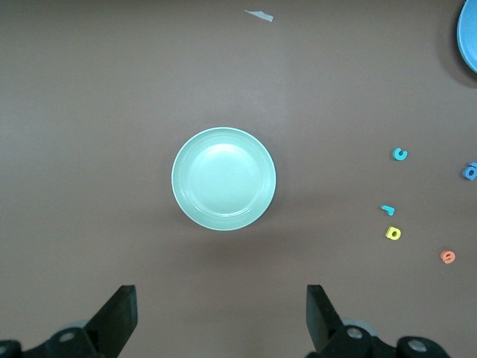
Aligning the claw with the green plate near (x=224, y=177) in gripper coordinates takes 22 mm left and 37 mm up.
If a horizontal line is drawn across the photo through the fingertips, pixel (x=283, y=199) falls above it.
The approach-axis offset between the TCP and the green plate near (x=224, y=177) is 406 mm.
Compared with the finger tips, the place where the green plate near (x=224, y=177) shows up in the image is higher.
